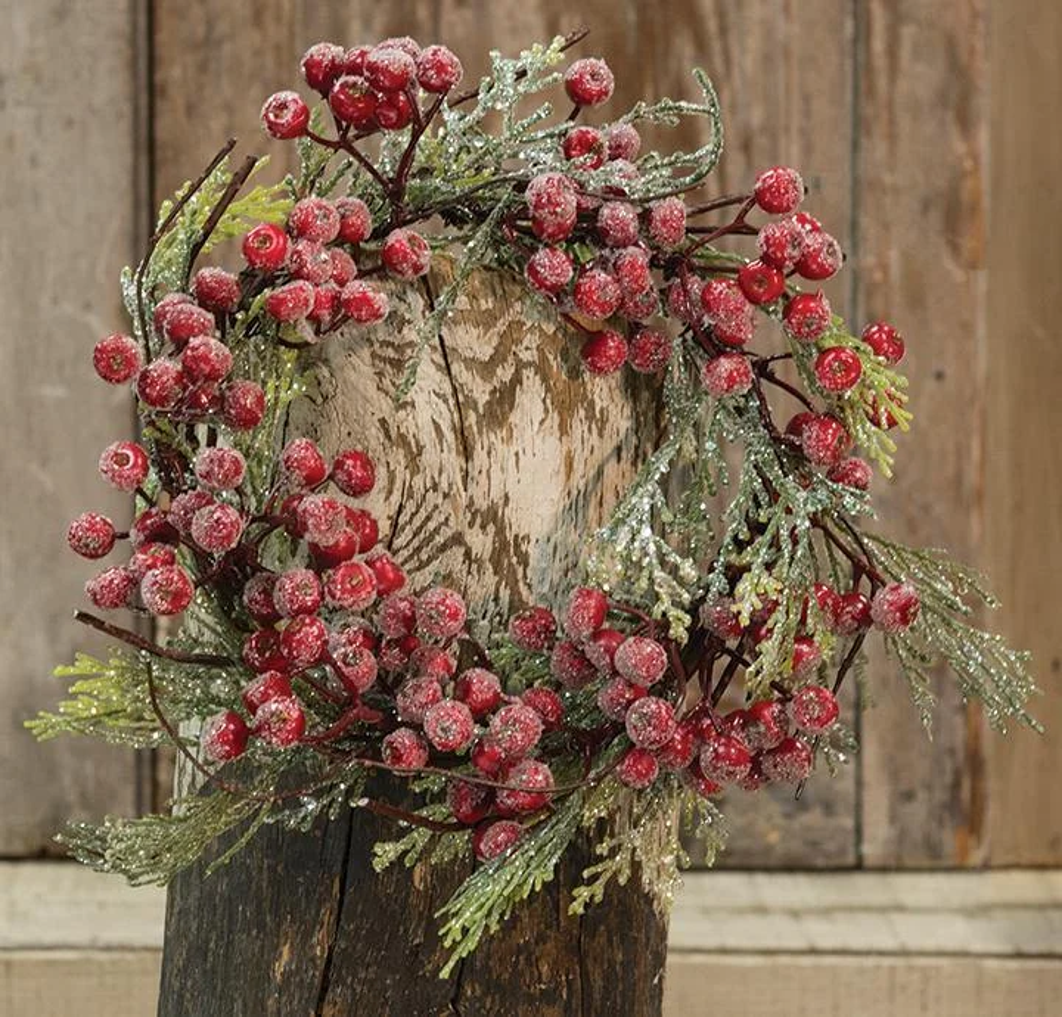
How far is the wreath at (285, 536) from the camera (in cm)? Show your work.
Opposite edges: (25, 724), (1035, 724)
Physical size ≈ 30.7 cm
Size in pixels = 1035 - 25 = 1010 px
Focal length ≈ 4380 px
Depth = focal length · physical size / size in pixels = 4380 · 30.7 / 1010 = 133.1 cm
